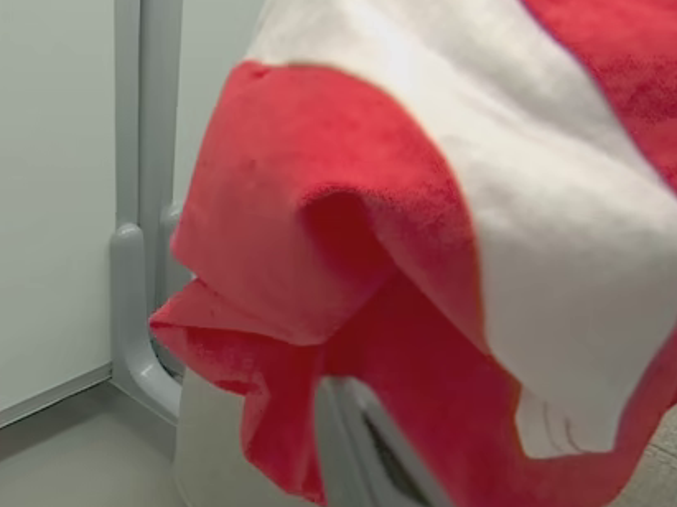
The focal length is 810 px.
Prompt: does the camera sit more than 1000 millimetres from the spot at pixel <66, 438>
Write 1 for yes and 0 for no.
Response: 0

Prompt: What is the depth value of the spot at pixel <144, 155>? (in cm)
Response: 80.6 centimetres

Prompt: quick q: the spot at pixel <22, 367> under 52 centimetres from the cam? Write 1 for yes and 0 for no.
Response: 0

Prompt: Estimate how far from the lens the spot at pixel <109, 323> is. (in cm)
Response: 83.3 centimetres

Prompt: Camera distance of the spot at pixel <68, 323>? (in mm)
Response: 789 millimetres

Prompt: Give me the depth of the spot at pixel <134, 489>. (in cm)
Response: 73.8 centimetres

